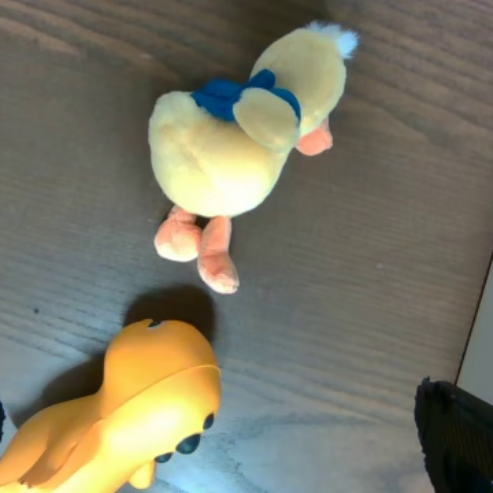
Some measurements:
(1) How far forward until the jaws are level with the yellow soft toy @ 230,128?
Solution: 13.9 cm
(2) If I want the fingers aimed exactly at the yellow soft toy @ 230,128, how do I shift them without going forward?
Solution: right by 1.2 cm, then up by 3.1 cm
